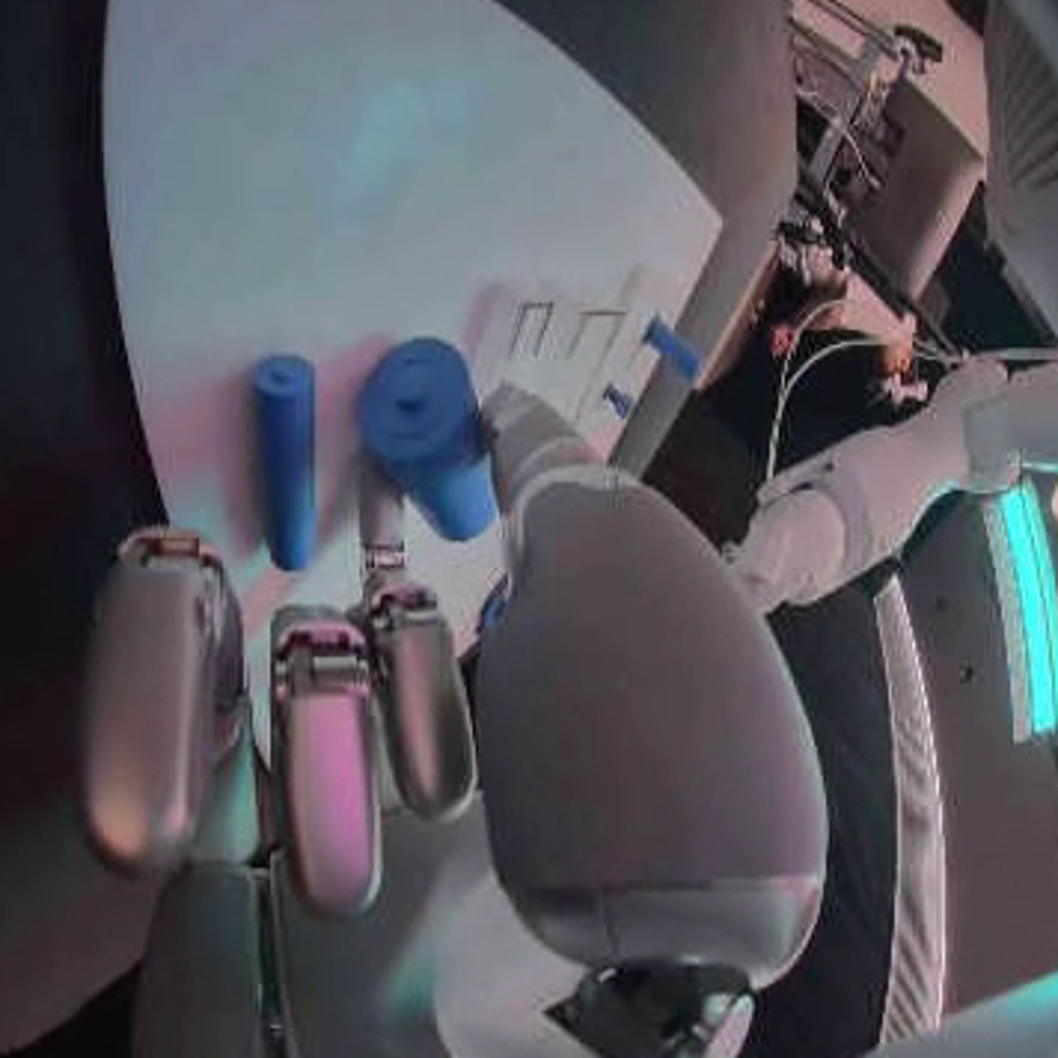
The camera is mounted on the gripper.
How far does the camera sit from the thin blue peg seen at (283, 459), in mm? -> Depth: 85 mm.
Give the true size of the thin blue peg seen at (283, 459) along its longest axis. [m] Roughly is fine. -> Approximately 0.05 m.
